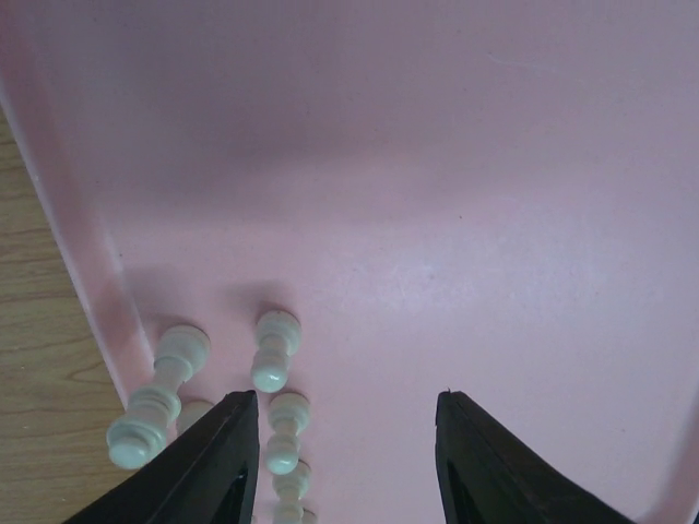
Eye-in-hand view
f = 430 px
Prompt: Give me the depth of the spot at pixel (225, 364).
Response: 0.157 metres

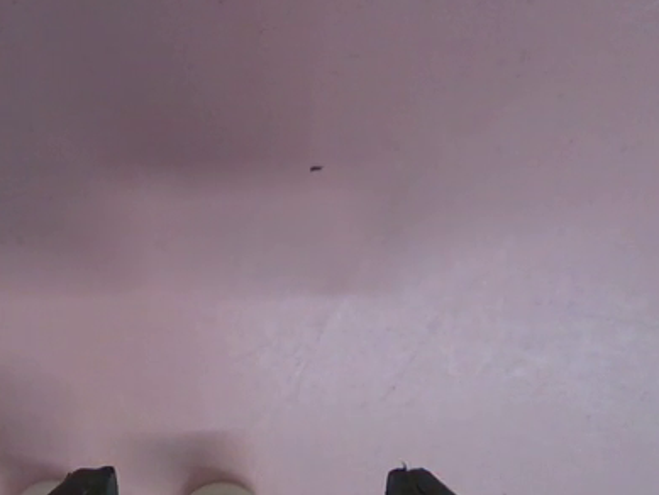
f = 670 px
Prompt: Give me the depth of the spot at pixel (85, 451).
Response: 0.130 metres

